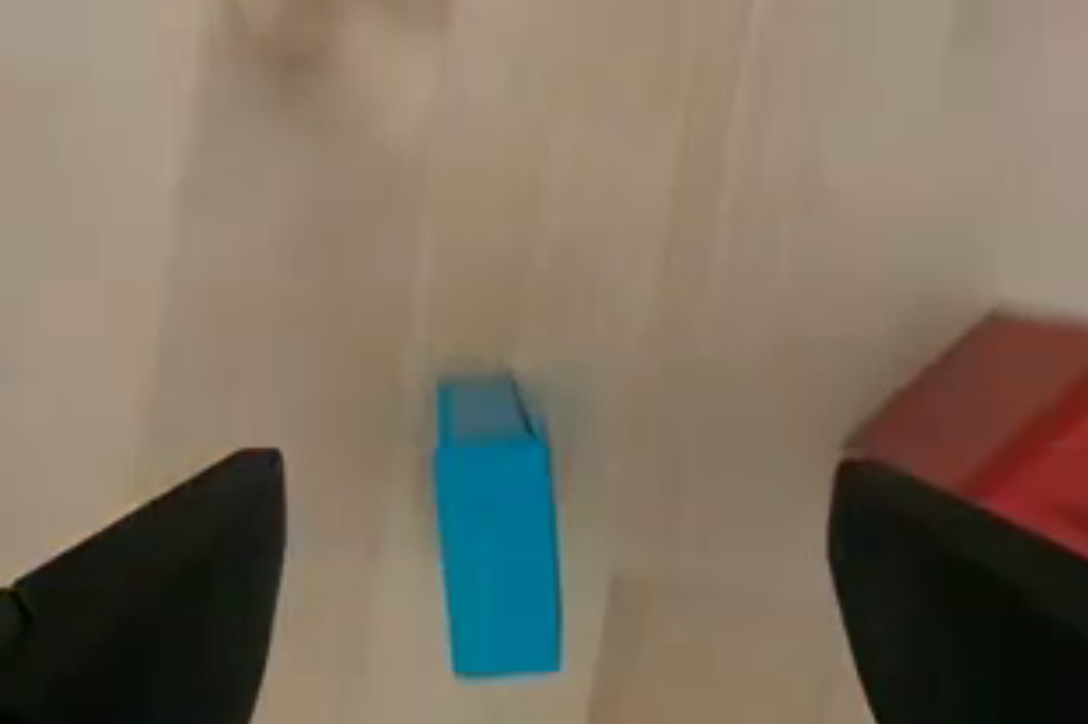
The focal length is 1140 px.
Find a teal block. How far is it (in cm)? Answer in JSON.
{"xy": [495, 526], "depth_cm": 15.6}
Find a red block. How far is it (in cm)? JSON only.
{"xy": [1068, 442], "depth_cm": 16.4}
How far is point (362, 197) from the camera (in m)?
0.216
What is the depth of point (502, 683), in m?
0.223
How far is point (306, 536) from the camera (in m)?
0.220
